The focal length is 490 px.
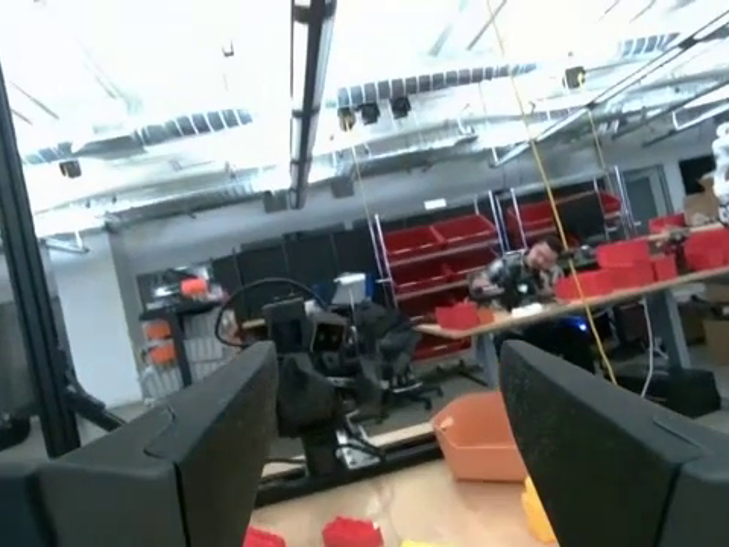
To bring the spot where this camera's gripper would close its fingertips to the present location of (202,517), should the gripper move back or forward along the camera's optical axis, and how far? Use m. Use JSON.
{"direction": "back", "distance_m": 0.045}

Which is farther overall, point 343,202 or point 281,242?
point 343,202

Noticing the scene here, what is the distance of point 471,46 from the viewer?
4.01 m

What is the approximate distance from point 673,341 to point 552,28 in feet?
8.58

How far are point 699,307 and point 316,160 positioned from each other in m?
3.33

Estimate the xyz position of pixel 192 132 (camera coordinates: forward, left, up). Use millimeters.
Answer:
(3986, 1434, 1165)

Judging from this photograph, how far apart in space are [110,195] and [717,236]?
4532mm

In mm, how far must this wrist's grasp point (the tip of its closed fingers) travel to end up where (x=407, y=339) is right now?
3943

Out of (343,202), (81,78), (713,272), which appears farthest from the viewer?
(343,202)

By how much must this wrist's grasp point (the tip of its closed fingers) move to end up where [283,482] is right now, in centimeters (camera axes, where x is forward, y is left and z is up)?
(61.8, 12.8, -29.5)

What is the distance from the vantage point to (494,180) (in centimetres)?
491.3

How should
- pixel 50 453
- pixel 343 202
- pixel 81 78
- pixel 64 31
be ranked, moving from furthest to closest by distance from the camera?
pixel 343 202 → pixel 81 78 → pixel 64 31 → pixel 50 453

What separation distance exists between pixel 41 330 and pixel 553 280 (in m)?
2.70

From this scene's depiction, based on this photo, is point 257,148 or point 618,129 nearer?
point 257,148

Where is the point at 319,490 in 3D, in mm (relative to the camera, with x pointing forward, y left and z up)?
(713, 67, -318)

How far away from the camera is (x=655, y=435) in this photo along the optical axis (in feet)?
0.21

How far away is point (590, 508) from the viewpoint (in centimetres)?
7.5

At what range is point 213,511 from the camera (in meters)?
0.07

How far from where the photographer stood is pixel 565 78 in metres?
4.64

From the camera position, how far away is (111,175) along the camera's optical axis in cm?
413.4

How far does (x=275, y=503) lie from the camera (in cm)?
70.3

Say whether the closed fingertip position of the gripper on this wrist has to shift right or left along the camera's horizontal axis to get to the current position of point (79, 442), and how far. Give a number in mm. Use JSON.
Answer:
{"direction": "left", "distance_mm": 411}

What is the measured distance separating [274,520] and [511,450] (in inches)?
12.82

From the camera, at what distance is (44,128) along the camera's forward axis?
3.54m

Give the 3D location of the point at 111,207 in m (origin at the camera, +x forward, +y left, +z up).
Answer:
(4.370, 2.330, 0.608)

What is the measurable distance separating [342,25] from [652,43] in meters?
2.93

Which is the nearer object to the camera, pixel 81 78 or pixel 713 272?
pixel 713 272
